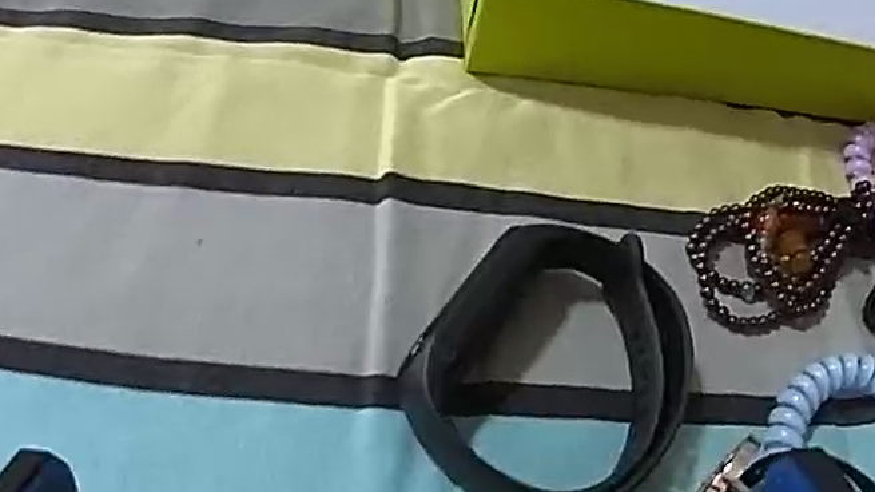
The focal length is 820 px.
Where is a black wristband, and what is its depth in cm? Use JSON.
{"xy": [645, 309], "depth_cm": 16.9}
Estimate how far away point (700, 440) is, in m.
0.167
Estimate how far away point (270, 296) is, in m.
0.175
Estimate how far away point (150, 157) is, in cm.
19.3
